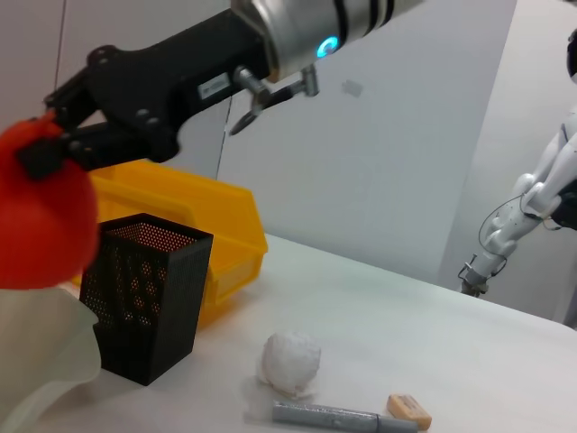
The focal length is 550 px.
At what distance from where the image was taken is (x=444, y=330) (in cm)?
67.4

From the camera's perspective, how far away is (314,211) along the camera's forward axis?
0.933 meters

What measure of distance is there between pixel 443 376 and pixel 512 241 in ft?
4.749

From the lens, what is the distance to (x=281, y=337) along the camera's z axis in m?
0.448

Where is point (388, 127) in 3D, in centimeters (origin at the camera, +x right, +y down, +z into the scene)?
(16.6, -14.4, 86.9)

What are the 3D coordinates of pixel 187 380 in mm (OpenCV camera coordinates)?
(-76, 130, 444)

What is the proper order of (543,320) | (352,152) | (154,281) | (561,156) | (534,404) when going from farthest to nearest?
(561,156) > (352,152) > (543,320) > (534,404) > (154,281)

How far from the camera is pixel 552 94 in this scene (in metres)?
2.292

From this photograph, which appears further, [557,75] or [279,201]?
[557,75]

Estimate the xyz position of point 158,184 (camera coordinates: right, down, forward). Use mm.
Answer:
(-150, -41, 662)

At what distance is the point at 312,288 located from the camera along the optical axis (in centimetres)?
72.2

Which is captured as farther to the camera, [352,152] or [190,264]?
[352,152]

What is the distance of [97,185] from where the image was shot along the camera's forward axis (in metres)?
0.532

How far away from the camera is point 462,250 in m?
2.517

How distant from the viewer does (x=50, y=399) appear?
316 mm

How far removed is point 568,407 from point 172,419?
0.391 meters

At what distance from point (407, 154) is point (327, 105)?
0.494 feet

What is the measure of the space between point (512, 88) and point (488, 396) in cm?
209.0

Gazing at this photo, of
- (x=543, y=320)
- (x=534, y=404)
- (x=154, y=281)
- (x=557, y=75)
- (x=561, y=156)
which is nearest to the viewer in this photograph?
(x=154, y=281)

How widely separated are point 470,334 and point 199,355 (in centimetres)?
35.9

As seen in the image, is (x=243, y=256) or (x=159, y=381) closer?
(x=159, y=381)

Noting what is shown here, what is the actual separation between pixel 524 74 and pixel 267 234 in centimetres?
182.4

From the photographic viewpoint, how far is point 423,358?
0.582 metres
